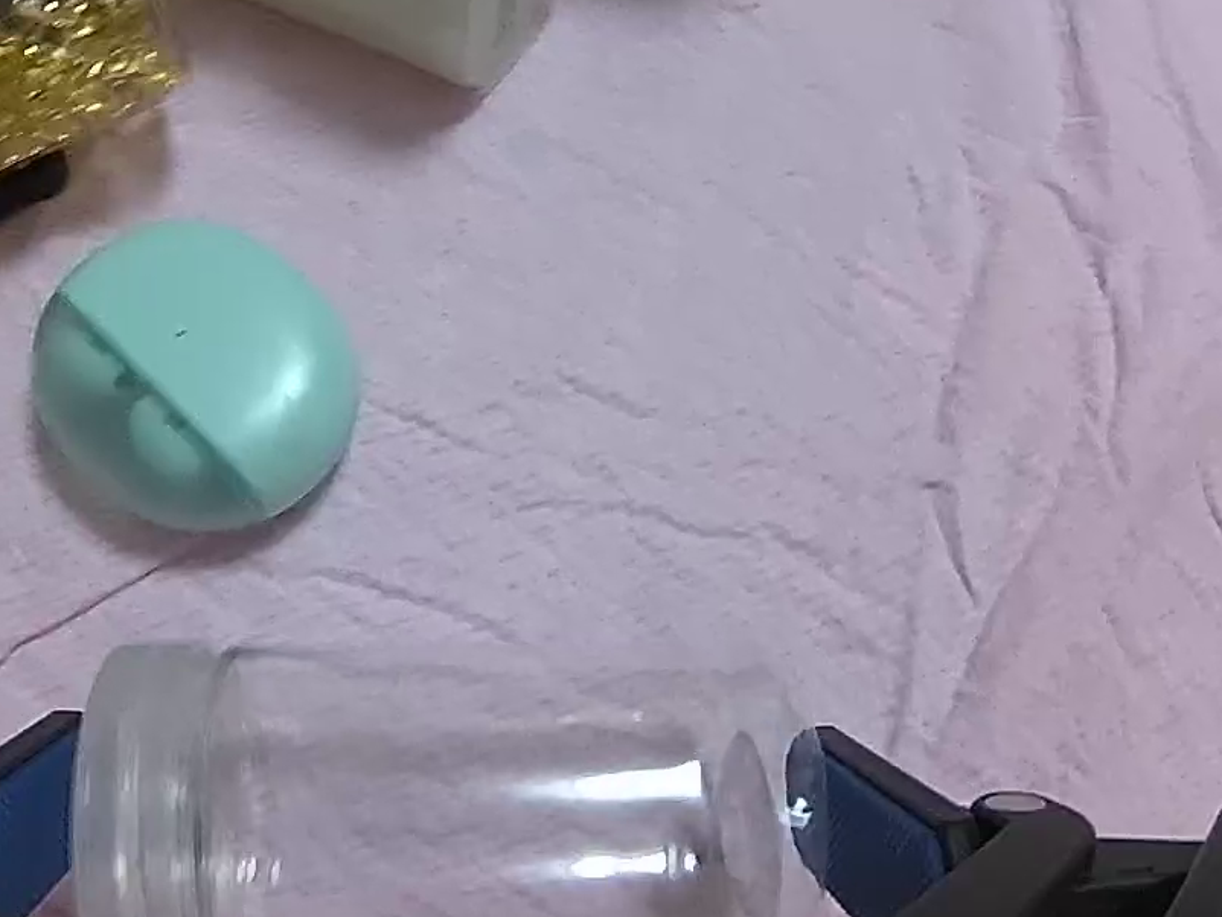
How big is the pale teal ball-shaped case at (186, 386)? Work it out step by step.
Physical size ≈ 5.1 cm
Endpoints: (87, 486), (300, 273)
Size in pixels = √((300 − 87)² + (486 − 273)²) = 301 px
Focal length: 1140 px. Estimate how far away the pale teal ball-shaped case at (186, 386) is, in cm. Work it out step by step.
Distance = focal length × physical size ÷ size in pixels = 1140 × 5.1 ÷ 301 = 19.3 cm
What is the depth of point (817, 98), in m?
0.234
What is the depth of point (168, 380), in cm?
17.9
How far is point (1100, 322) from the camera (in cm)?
20.9
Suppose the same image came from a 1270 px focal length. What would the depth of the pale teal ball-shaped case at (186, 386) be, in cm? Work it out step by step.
Distance = focal length × physical size ÷ size in pixels = 1270 × 5.1 ÷ 301 = 21.5 cm
